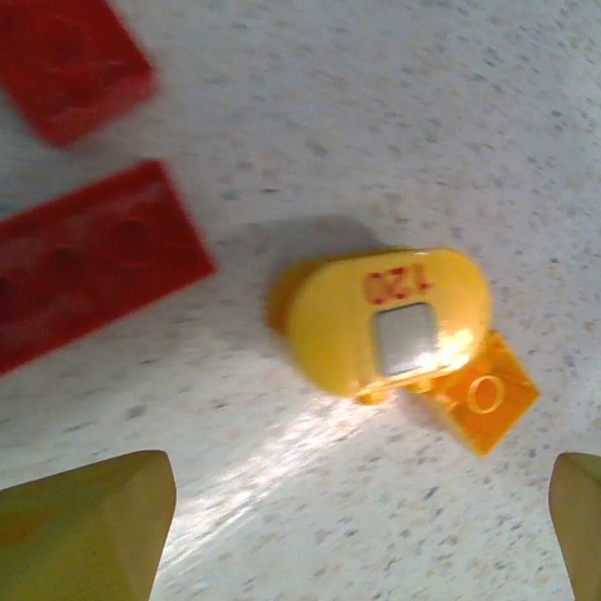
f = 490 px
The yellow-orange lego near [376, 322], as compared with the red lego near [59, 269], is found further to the right in the image.
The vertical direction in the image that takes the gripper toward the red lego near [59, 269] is up.
